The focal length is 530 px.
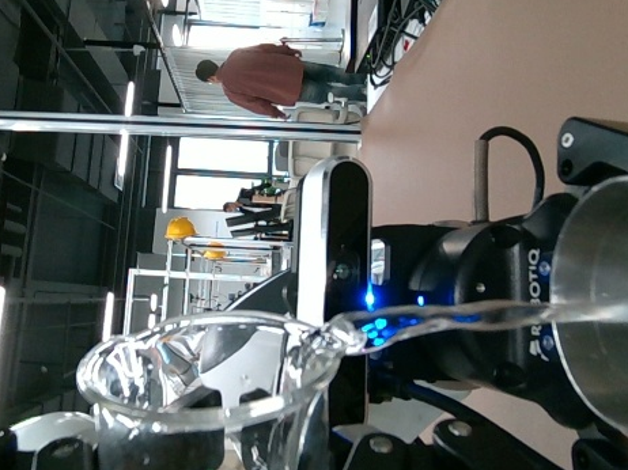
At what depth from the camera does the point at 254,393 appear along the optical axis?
136 millimetres

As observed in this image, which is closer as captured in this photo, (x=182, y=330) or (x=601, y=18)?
(x=182, y=330)

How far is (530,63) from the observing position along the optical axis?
1.676ft

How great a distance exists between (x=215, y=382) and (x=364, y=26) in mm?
1122

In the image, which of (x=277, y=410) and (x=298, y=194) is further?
(x=298, y=194)

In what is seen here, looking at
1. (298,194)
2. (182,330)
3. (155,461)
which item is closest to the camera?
(155,461)

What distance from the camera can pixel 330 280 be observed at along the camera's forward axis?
0.203 m

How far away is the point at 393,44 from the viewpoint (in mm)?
1008

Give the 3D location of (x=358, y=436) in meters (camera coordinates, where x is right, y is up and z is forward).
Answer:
(0.009, -0.044, 0.120)

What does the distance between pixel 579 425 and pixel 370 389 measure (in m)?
0.072

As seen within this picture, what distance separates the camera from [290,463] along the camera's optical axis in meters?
0.106

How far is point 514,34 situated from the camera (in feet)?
1.784

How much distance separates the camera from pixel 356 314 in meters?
0.188

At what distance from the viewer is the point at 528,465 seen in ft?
0.323

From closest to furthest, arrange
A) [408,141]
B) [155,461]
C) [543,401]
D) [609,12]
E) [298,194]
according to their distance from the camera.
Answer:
[155,461] < [543,401] < [298,194] < [609,12] < [408,141]

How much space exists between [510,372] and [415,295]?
0.049m

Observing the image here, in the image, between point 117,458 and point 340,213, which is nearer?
point 117,458

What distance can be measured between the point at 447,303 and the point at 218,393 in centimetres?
11.0

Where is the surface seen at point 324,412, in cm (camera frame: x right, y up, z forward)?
(0.2, -3.6, 11.1)

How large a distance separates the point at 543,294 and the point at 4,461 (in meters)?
0.168

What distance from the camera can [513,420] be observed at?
0.523m

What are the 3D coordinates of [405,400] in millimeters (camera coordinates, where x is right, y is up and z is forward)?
(38, -69, 230)

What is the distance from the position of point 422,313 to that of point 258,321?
74mm
